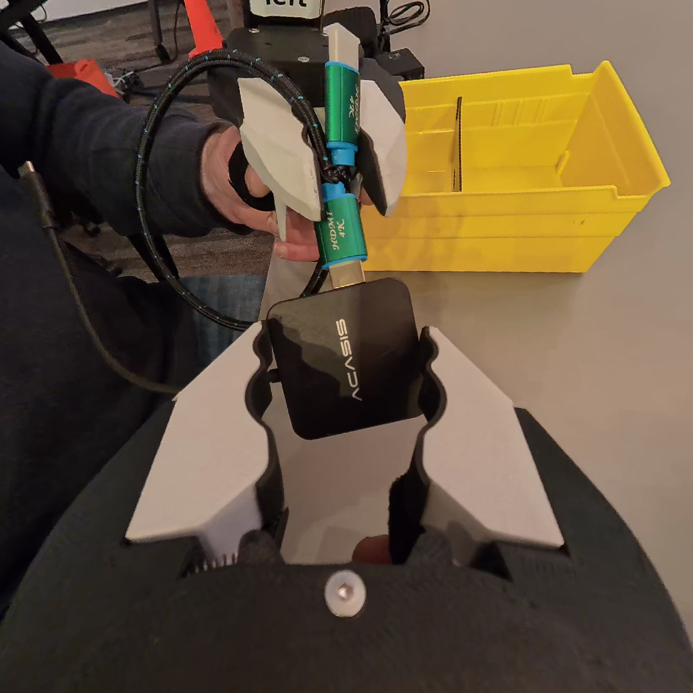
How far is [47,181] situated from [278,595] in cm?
47.6

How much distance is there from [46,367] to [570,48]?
91.1 centimetres

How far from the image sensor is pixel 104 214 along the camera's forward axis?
1.158 feet

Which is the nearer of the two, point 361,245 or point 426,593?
point 426,593

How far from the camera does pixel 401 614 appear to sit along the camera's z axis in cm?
4.6

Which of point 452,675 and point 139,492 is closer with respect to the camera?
point 452,675

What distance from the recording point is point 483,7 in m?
0.802

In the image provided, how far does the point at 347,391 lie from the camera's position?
0.139 metres

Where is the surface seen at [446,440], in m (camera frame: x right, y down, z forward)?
(0.024, 0.022, 0.079)

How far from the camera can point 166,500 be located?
6.5 centimetres

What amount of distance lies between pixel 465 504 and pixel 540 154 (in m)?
0.511

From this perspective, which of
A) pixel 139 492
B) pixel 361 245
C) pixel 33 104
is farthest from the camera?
pixel 33 104

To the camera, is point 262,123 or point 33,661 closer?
point 33,661

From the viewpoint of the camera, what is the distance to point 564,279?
0.352 meters

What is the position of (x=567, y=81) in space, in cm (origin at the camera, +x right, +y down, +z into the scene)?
(23.7, -28.2, 38.0)

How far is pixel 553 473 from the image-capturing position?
0.072m

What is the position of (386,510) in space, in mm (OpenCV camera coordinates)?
(31, 127, 254)

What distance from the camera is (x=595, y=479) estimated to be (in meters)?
0.248

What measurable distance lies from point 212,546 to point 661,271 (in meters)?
0.450

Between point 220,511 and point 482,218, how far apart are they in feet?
1.036

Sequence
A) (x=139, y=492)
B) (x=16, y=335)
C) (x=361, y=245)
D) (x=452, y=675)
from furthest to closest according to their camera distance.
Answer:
(x=16, y=335) > (x=361, y=245) > (x=139, y=492) > (x=452, y=675)

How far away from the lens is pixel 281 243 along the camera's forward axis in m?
0.248

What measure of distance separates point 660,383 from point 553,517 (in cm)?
31.0
